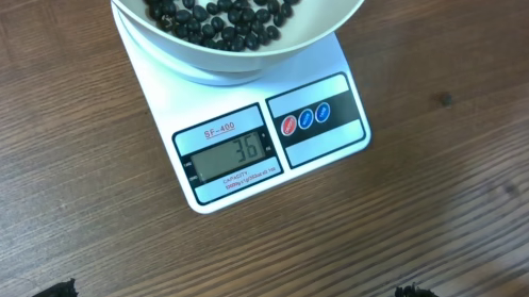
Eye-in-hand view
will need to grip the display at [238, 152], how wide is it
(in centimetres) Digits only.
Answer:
1.9
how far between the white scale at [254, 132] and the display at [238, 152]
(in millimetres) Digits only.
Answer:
19
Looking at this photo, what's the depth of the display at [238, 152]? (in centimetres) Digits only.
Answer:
25.1
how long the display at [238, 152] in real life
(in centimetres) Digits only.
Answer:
5.0
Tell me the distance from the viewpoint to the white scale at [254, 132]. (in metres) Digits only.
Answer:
0.253
